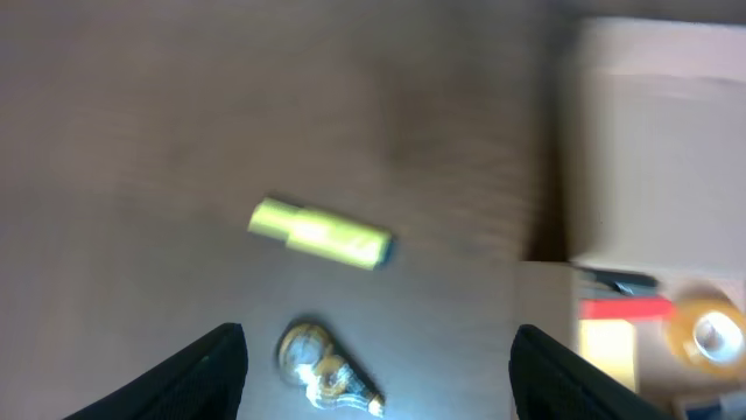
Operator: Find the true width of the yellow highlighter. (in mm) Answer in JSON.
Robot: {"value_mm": 38}
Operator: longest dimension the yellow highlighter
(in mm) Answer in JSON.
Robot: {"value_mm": 121}
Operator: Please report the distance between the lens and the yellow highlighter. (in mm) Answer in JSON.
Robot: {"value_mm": 314}
